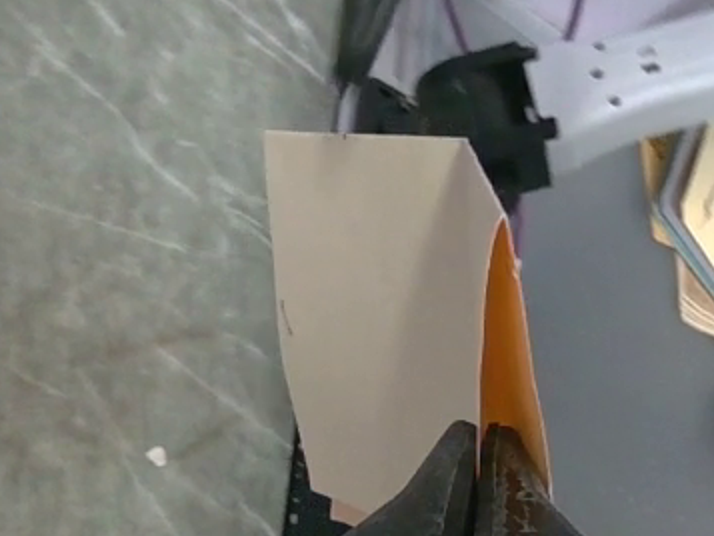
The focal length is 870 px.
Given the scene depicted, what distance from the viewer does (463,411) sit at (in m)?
0.18

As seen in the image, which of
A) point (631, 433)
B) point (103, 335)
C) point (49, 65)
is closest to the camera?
point (103, 335)

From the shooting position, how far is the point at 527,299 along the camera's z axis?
0.65 metres

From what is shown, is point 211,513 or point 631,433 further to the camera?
point 631,433

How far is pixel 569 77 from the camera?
47.2 centimetres

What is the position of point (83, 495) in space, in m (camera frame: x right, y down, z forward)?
(-0.124, 0.106, 0.421)

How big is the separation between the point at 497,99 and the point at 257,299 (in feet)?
0.58

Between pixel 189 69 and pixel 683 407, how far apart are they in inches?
18.85

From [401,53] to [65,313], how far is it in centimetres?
33.9

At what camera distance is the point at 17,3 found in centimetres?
50.9

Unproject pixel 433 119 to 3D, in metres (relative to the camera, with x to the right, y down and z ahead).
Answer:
(0.045, -0.083, 0.495)

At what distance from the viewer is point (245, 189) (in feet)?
1.78

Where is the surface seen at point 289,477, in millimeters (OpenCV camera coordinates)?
(-36, 115, 483)

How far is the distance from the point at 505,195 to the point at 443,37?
0.27 meters

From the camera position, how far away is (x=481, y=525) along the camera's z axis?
0.310 feet

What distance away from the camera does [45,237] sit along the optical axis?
0.46 metres

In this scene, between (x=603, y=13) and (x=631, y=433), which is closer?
(x=631, y=433)

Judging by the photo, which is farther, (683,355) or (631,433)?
(683,355)

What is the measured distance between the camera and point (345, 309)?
20.6 cm

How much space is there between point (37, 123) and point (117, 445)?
0.565ft

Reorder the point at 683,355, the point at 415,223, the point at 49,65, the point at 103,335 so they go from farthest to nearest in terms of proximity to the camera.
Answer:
the point at 683,355 → the point at 49,65 → the point at 103,335 → the point at 415,223

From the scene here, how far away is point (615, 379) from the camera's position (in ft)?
2.21

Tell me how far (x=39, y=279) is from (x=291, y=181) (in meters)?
0.27
